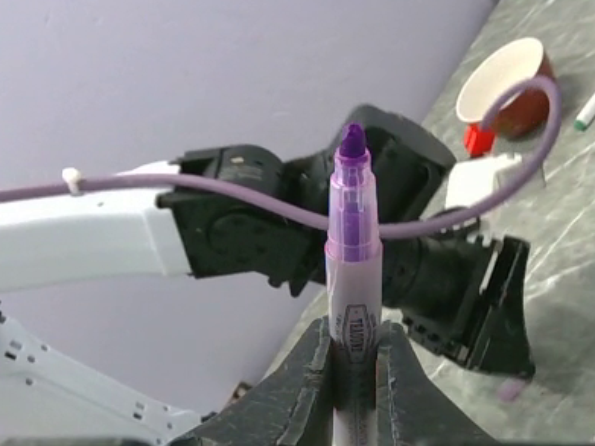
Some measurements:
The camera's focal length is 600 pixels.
(1) Between the spot at (264, 121) and the purple-tipped pen near (352, 312), what's closest to the camera? Tell me briefly.
Solution: Looks like the purple-tipped pen near (352, 312).
(2) What distance separates the spot at (276, 195) from the camera? Answer in a sentence.
Solution: It's 34.7 cm away.
(3) Depth to the spot at (125, 107), please. Answer in a sentence.
Solution: That's 77.4 cm.
(4) Which lies at a shorter distance from the camera: the spot at (73, 343) or the spot at (347, 312)? Tell me briefly.
Solution: Looks like the spot at (347, 312).
(5) Quick sanity check: the spot at (175, 66) more than 100 cm out from the camera? (yes/no)
Solution: No
